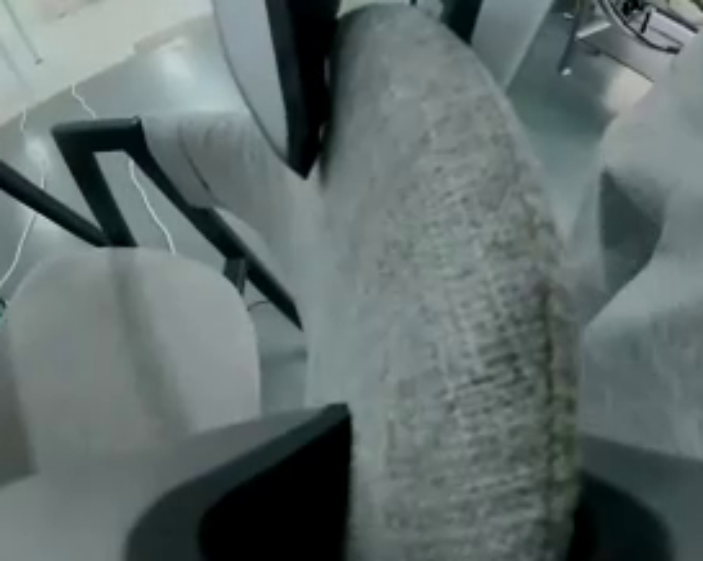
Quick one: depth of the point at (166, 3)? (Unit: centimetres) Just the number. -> 243
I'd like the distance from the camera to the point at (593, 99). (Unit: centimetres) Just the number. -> 133
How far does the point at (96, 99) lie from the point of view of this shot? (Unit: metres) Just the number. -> 1.48
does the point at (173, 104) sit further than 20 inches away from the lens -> Yes
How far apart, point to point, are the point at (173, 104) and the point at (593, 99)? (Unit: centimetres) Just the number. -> 179
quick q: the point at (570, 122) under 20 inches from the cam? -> No
